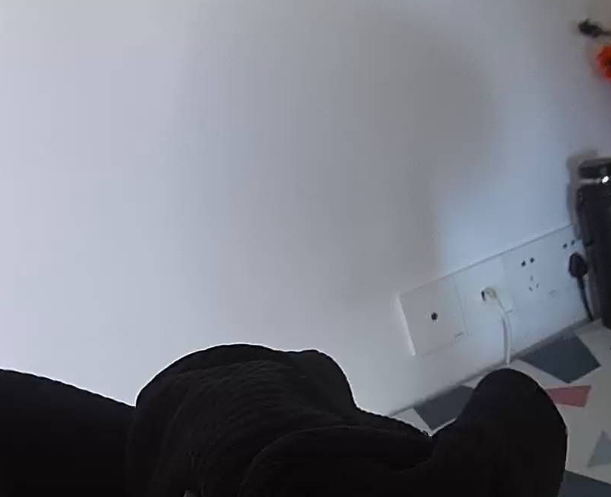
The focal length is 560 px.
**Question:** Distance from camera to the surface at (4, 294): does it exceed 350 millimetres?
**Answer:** Yep

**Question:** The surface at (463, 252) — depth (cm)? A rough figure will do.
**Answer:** The depth is 73 centimetres.

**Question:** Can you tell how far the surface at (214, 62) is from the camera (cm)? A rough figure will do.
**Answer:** Estimated at 62 centimetres.

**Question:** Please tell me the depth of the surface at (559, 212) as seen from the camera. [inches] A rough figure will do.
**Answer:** Roughly 30 inches from the viewpoint.

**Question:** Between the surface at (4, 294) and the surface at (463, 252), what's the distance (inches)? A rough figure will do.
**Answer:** Close to 22 inches.

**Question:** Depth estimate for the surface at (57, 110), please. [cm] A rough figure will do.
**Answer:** About 58 centimetres.

